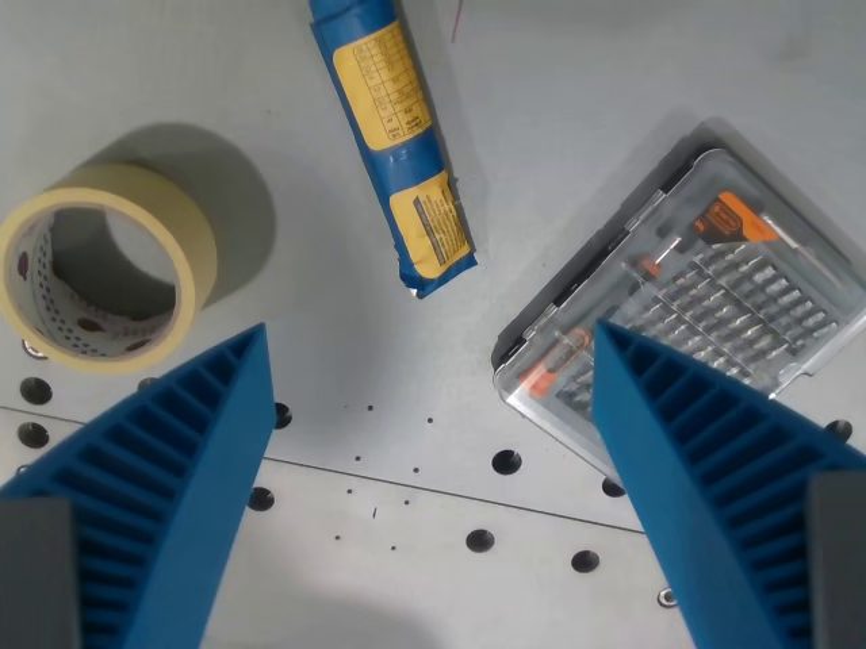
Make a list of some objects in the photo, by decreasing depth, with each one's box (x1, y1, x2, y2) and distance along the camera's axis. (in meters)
1. clear plastic screwdriver case: [495, 149, 866, 479], 0.423 m
2. beige masking tape roll: [0, 165, 216, 373], 0.418 m
3. blue and yellow package: [310, 0, 476, 297], 0.369 m

